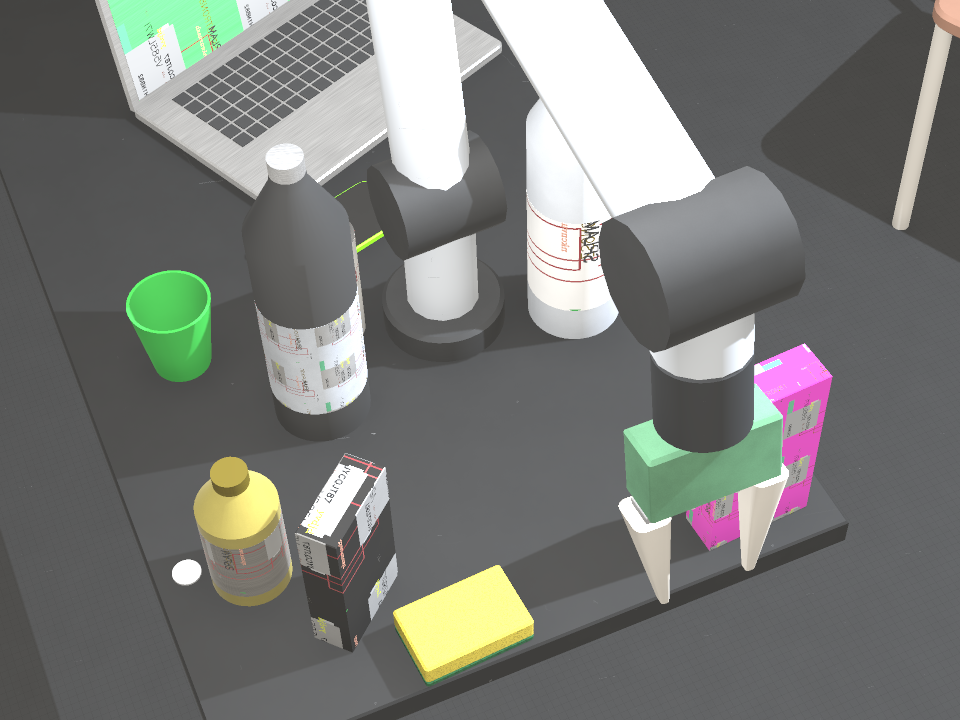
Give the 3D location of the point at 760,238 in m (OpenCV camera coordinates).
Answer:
(0.167, -0.072, 1.044)

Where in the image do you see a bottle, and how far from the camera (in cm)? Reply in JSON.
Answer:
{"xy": [243, 534], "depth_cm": 139.5}

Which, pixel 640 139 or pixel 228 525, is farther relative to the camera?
pixel 228 525

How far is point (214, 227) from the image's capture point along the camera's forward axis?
1757 millimetres

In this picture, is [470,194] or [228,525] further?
[470,194]

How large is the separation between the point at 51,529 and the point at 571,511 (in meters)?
1.310

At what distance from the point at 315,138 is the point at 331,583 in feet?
1.998

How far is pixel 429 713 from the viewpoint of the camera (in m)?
2.400

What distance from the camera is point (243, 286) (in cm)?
170.5

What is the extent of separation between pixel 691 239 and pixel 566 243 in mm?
518

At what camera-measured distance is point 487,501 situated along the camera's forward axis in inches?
60.38

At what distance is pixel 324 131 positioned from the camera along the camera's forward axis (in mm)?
1825

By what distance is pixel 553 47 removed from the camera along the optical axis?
3.648 ft

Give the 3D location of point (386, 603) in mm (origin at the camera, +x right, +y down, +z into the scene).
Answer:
(-78, 204, 1470)

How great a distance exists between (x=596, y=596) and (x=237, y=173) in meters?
0.610

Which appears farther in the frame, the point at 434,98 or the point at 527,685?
the point at 527,685

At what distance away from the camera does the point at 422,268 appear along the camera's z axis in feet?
5.161

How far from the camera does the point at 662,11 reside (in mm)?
3340

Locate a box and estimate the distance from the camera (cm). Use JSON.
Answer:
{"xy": [348, 551], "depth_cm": 135.0}
